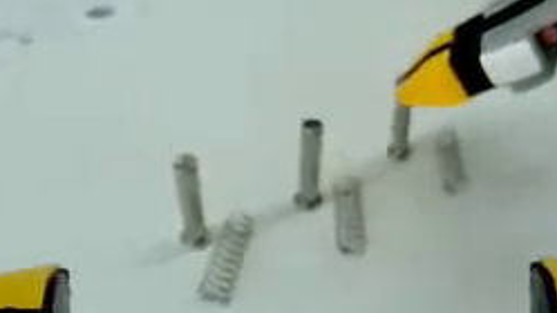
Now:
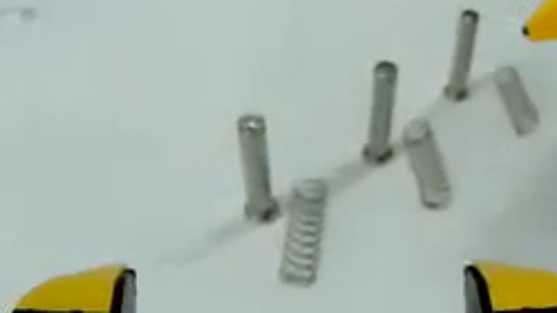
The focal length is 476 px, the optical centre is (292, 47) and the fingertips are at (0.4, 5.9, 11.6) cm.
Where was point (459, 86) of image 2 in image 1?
[403, 145]
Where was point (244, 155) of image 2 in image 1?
[180, 189]
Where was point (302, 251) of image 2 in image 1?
[222, 276]
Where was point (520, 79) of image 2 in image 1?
[458, 142]
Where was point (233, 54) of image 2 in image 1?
[198, 97]
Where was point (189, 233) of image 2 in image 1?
[135, 247]
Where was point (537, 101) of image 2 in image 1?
[470, 164]
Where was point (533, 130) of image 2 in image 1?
[461, 190]
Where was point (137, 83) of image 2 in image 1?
[110, 116]
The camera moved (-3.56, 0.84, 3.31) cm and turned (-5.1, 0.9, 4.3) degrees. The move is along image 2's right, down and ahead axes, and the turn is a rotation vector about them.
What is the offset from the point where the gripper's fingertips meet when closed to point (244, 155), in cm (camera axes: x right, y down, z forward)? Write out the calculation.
Same point in image 1: (180, 189)
Lens distortion: too large to triangulate
Estimated depth ~ 19.4 cm
Right of the camera = (x - centre x) * depth / focal length = (244 - 292) * 19.4 / 476 = -2.0 cm
Down from the camera = (y - centre y) * depth / focal length = (155 - 47) * 19.4 / 476 = 4.4 cm
Offset = (right, down, depth) - fingertips = (-2.0, 4.4, 19.4) - (0.4, 5.9, 11.6) = (-2.4, -1.5, 7.8) cm
If I closed now, would that point be between the fingertips? no
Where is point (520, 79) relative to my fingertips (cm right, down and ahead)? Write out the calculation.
Same point in image 1: (458, 142)
Lens distortion: too large to triangulate
Estimated depth ~ 28.6 cm
Right of the camera ~ 14.9 cm
Down from the camera ~ 2.1 cm
Offset = (right, down, depth) - fingertips = (14.9, 2.1, 28.6) - (0.4, 5.9, 11.6) = (14.5, -3.8, 17.0) cm
If I closed now, would that point be between the fingertips? no
